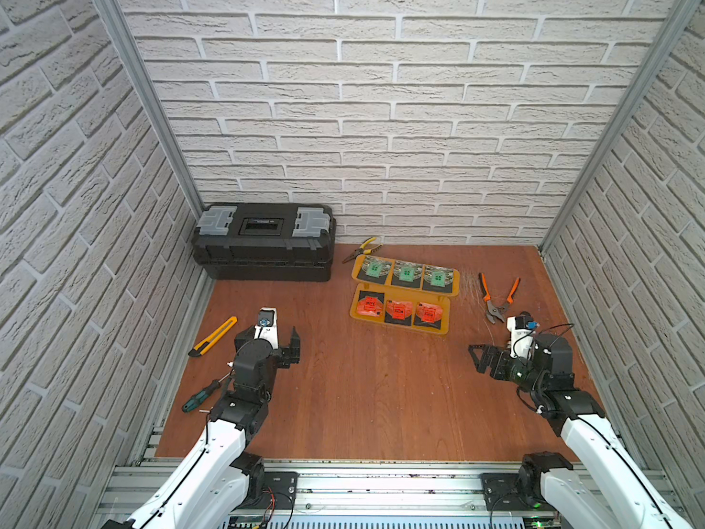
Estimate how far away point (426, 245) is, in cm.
124.2
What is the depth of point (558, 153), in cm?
99.9
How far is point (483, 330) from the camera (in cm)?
102.2
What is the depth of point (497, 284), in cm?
111.8
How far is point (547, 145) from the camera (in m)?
0.98
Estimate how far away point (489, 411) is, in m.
0.87
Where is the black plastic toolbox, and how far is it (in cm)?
(275, 241), 100.9 cm
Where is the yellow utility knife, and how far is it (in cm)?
(222, 331), 99.8 cm
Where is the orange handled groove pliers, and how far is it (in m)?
(493, 313), 1.044 m
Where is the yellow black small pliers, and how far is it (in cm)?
(365, 248), 122.0 cm
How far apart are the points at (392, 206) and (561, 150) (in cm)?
51.0
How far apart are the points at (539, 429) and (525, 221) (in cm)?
67.9
